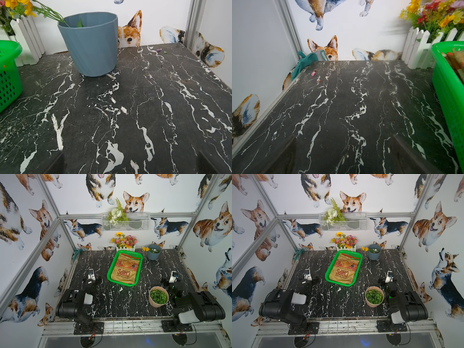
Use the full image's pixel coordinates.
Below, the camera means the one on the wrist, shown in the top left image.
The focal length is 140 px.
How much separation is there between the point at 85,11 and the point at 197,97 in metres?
0.418

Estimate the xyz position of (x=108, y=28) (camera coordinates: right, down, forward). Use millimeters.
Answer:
(-15, -115, 284)

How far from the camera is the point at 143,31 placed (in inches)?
18.91

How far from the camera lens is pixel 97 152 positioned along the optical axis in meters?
0.208

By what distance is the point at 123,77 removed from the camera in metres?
0.343

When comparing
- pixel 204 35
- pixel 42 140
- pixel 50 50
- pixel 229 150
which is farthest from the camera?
pixel 50 50

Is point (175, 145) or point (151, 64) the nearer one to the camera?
point (175, 145)

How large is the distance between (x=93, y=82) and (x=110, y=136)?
0.149 metres

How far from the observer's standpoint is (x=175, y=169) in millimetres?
177

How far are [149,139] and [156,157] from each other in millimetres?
28

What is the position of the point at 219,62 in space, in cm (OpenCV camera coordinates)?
(30.8, -6.7, 36.7)

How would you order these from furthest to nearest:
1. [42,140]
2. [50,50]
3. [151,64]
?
[50,50], [151,64], [42,140]

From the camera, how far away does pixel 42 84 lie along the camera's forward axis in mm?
358

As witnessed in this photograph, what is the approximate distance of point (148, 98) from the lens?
10.91 inches

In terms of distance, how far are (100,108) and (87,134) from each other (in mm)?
54

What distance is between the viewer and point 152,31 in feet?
1.579

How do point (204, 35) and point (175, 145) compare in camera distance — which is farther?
point (204, 35)

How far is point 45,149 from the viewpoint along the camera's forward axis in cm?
22.5

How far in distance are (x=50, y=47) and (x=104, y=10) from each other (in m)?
0.226

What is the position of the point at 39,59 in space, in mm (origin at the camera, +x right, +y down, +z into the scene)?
(-243, -84, 466)

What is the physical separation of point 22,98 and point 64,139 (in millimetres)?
160

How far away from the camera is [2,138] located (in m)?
0.253

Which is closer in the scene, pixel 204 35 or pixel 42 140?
pixel 42 140
